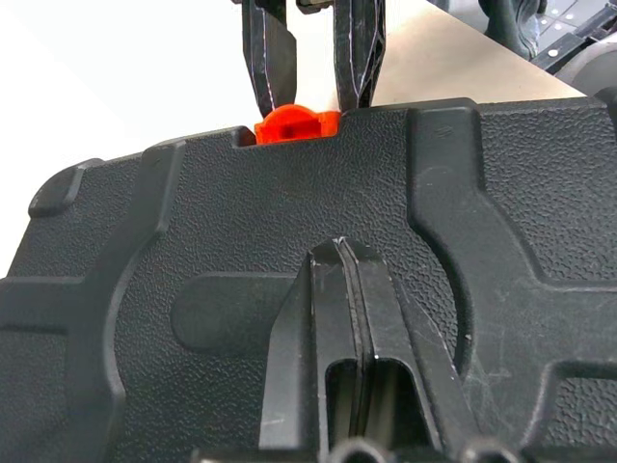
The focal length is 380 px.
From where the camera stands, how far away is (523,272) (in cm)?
10.3

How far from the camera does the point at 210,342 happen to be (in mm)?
126

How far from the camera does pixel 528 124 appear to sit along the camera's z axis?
0.120 metres

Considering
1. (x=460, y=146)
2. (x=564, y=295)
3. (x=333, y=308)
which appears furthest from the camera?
(x=460, y=146)

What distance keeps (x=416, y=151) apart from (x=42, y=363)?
0.534 ft

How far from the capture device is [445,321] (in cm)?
10.4

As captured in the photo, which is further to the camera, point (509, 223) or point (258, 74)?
point (258, 74)

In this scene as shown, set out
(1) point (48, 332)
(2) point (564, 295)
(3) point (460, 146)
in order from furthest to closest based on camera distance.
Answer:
(1) point (48, 332), (3) point (460, 146), (2) point (564, 295)

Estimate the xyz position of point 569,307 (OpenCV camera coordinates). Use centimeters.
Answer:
(6.7, 1.9, 9.6)

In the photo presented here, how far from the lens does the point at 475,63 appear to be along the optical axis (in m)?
0.185

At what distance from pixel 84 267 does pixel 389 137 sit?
13.7 centimetres

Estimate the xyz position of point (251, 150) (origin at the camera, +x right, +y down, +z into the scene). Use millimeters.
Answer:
(-22, -32, 150)

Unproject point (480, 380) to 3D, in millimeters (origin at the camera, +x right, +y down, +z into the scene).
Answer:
(43, 37, 95)

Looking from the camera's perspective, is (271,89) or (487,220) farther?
(271,89)

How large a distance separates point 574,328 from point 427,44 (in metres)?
0.161

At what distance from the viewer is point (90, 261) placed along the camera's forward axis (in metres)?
0.163

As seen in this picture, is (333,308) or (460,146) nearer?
(333,308)

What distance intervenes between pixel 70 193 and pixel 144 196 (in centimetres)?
4.7

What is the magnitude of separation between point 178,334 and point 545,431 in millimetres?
110

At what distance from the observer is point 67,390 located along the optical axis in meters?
0.140

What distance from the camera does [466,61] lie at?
0.187 metres

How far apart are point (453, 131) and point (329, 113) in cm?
4.5

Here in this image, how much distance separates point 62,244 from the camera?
17.3 centimetres
